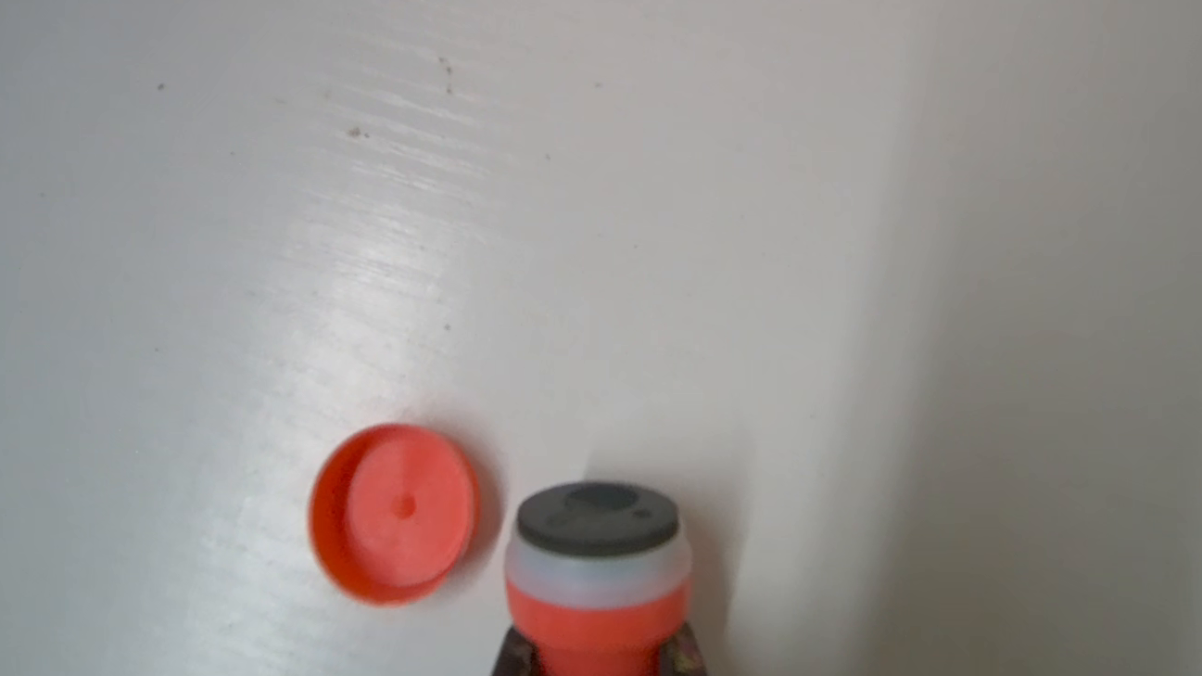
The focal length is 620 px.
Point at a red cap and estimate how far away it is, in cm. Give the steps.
Location: (395, 491)
Edges: (309, 514), (476, 514)
Apparent size = 476 - 309 = 167 px
Actual size: about 2.6 cm
Depth = focal length * actual size / apparent size = 620 * 2.6 / 167 = 9.7 cm
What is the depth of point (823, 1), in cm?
11.3
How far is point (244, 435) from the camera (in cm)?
10.5
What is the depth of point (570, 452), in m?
0.104
